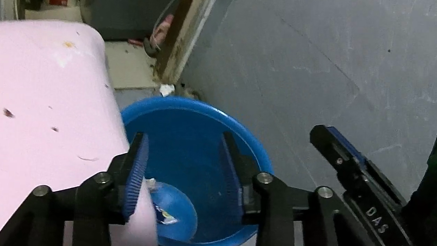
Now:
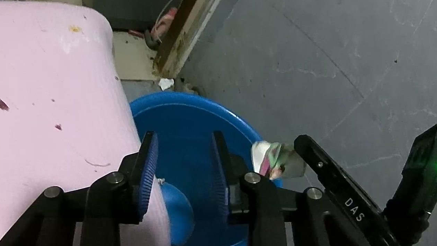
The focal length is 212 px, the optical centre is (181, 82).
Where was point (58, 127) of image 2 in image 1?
[56, 130]
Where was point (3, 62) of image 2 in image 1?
[7, 77]
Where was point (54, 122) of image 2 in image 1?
[52, 126]
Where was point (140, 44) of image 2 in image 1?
[139, 52]
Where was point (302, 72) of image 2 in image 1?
[297, 69]
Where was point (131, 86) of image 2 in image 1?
[133, 94]
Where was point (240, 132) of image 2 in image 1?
[234, 132]
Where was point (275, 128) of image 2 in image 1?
[275, 126]
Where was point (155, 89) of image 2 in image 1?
[155, 96]
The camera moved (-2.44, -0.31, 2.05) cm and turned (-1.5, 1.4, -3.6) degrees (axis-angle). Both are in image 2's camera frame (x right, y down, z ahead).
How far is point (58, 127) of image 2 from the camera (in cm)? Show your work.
Match in image 1: (56, 130)
Lens distortion: too large to triangulate
Estimated depth: about 12.7 cm
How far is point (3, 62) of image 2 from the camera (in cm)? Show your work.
Match in image 1: (7, 77)
Lens distortion: too large to triangulate
Estimated depth: about 13.9 cm
